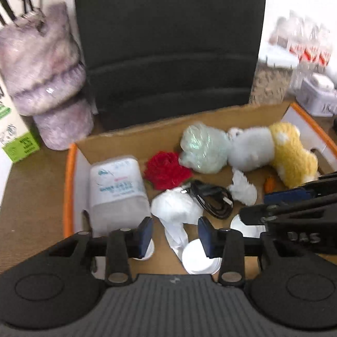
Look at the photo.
Between the brown table at [30, 202] and the wipes tub at [117, 191], the object deeper in the scene is the brown table.
From the image, the width of the red flower at [165, 172] is estimated at 4.3 cm.
Depth-wise, of the black paper bag at [169, 57] and the orange-rimmed cardboard box at [69, 181], the nearer is the orange-rimmed cardboard box.
Measured point to point, the brown table at [30, 202] and the black paper bag at [169, 57] are 30.3 cm apart.
